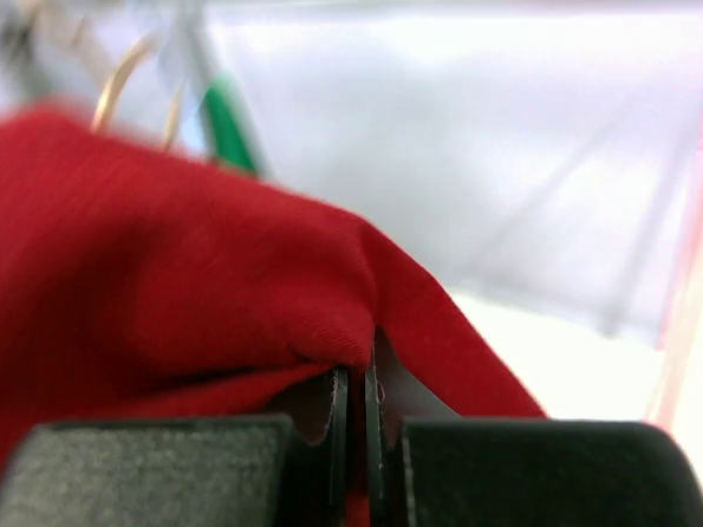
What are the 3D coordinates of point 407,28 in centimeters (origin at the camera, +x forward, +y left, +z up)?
(55.6, -6.7, 28.0)

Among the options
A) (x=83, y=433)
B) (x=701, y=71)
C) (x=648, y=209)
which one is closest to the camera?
(x=83, y=433)

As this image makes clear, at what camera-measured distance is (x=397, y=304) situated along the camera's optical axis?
0.135 metres

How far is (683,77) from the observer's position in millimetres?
438

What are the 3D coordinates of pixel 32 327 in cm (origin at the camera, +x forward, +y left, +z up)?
(10.5, 7.2, -1.5)

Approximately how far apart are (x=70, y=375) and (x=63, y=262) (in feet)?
0.089

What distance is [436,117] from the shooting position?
60.5 centimetres

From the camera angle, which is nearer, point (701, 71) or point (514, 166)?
point (701, 71)

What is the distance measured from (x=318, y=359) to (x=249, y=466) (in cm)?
7.5

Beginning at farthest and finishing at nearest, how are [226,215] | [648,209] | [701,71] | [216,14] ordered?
1. [216,14]
2. [648,209]
3. [701,71]
4. [226,215]

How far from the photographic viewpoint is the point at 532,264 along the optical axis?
66.2 cm

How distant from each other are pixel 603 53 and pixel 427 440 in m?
0.545

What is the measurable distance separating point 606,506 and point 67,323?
4.57 inches

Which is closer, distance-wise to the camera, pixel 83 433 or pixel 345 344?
pixel 83 433

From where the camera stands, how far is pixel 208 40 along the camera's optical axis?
73.9 centimetres

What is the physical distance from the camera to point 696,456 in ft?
1.633

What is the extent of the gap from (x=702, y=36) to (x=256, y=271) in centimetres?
49.8

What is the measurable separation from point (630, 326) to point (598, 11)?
0.413 meters

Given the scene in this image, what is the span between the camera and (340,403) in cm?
8.6

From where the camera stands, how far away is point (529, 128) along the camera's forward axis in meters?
0.546

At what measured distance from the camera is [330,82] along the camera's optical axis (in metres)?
0.661

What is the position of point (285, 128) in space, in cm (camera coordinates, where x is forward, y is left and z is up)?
(76.6, 10.8, 22.1)

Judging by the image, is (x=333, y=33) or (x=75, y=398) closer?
(x=75, y=398)
